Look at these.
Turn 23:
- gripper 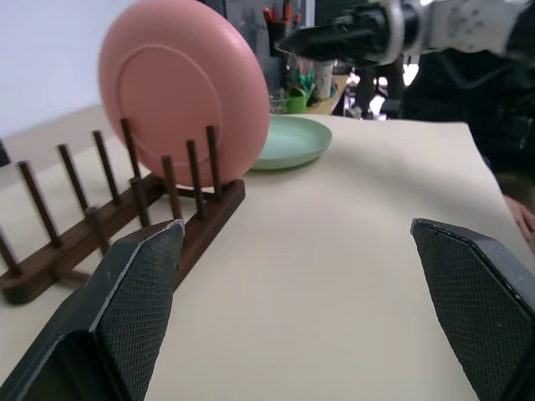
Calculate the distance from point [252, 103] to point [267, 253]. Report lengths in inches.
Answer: 5.3
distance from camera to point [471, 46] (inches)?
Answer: 13.7
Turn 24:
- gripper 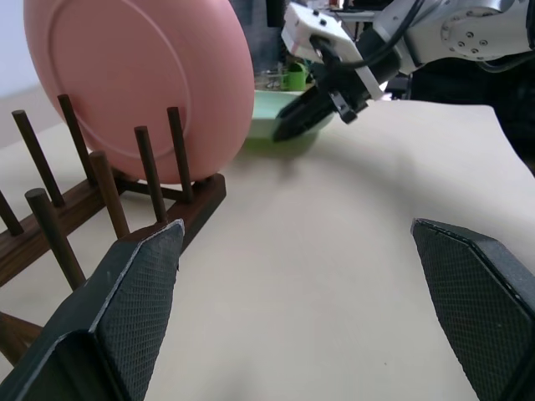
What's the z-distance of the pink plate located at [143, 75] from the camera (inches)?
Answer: 8.9
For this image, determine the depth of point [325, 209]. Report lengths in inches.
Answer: 11.3
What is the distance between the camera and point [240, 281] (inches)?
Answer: 8.7
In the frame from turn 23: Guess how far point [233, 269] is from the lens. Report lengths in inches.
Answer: 10.8
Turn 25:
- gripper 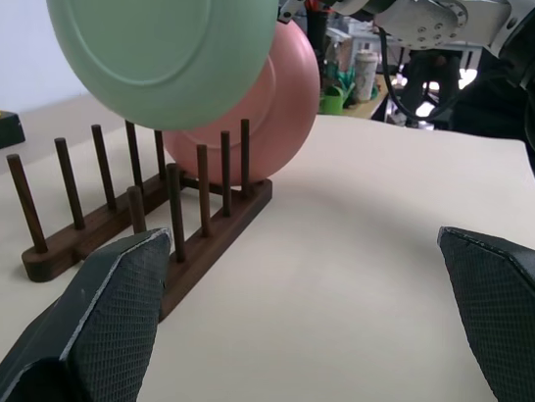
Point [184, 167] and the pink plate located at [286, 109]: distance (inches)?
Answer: 5.2
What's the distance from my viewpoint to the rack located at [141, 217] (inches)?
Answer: 9.3
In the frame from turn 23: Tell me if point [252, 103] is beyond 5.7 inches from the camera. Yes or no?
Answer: Yes
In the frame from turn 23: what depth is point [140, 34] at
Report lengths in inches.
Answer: 11.1
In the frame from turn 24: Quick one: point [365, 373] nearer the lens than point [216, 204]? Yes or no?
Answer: Yes
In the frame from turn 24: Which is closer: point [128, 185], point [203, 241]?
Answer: point [203, 241]
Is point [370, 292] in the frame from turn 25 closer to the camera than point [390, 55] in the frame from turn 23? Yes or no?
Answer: Yes
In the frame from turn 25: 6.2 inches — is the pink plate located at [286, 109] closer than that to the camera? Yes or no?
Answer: No
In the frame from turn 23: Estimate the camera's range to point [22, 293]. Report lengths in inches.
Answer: 9.7
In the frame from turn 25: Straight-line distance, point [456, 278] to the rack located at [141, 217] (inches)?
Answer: 7.4
